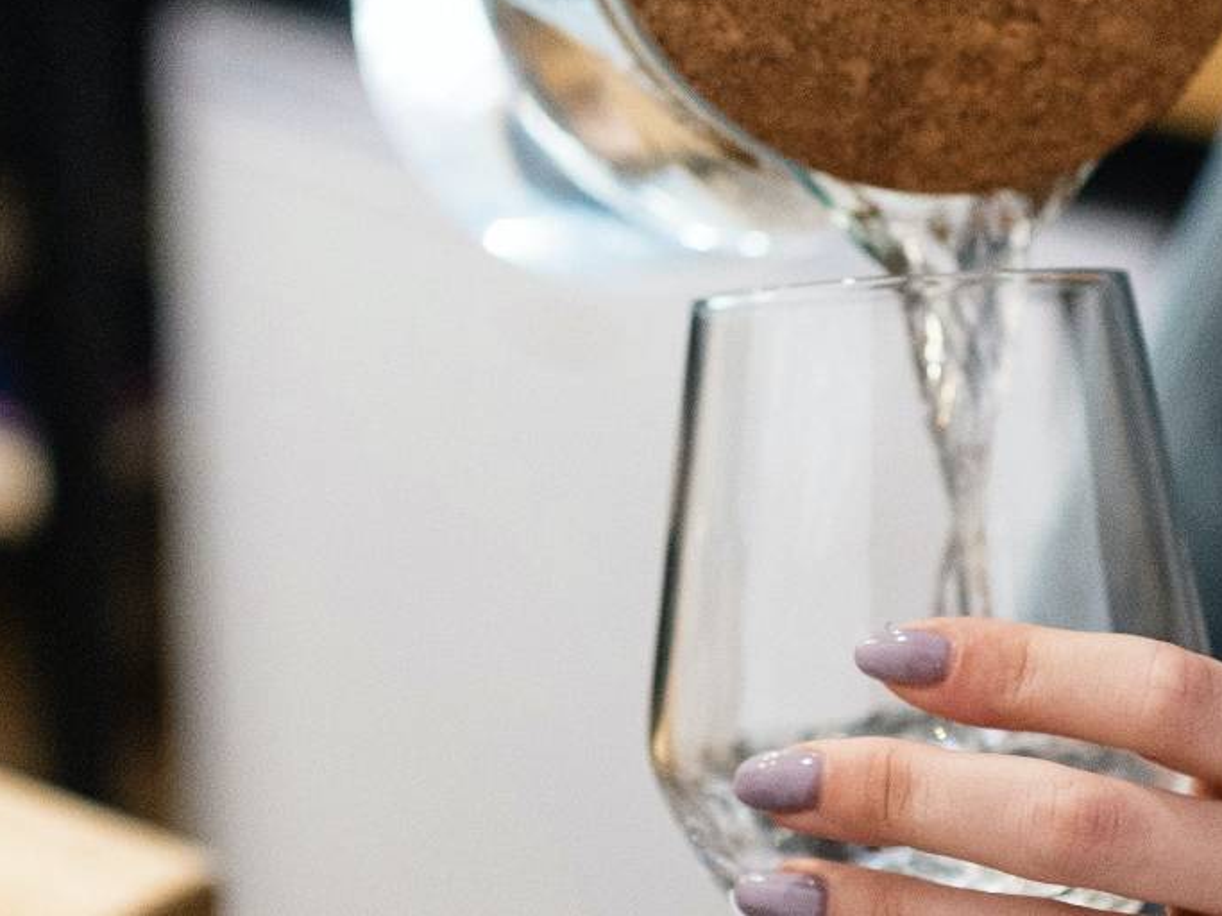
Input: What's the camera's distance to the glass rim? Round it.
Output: Approx. 56cm.
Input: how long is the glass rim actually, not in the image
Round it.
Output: Approx. 6cm.
